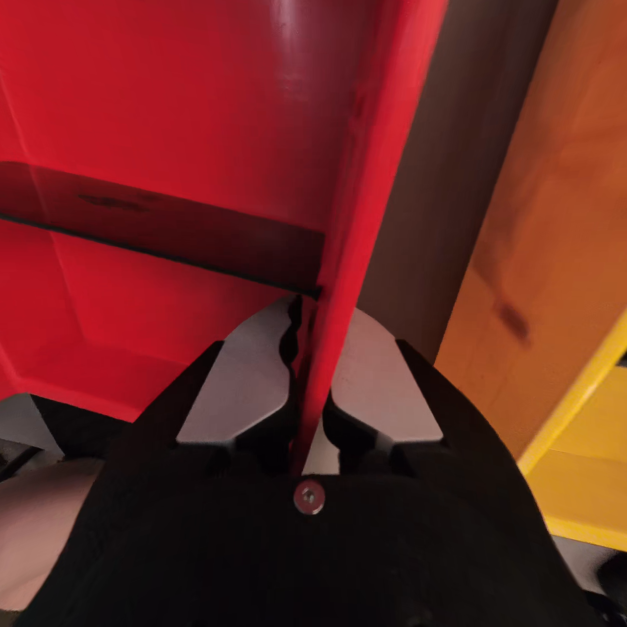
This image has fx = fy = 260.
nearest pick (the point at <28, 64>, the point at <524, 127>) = point at <524, 127>
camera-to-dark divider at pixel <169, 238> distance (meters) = 0.101
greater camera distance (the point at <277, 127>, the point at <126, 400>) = point at <126, 400>
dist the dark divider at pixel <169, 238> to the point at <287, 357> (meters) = 0.065
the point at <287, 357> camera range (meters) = 0.105
